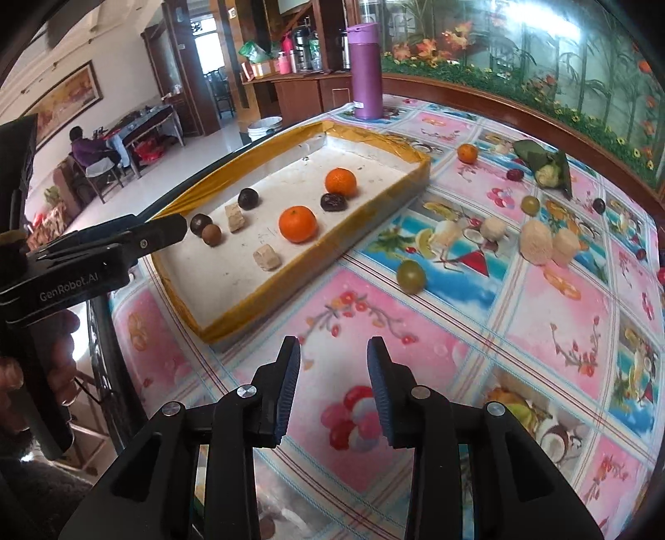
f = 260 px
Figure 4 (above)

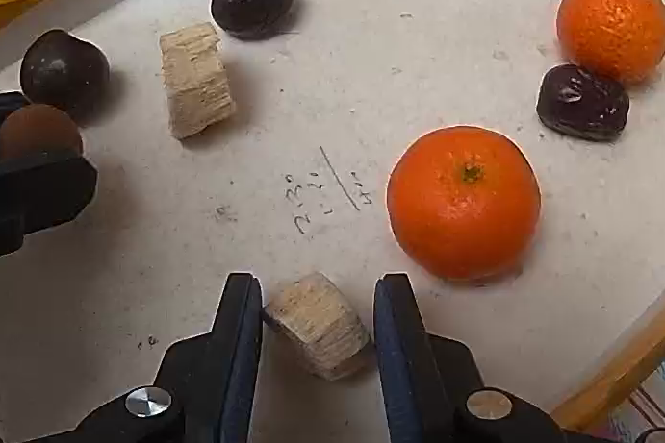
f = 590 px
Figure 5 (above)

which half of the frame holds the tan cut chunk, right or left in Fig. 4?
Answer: Right
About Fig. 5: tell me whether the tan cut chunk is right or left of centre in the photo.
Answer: Left
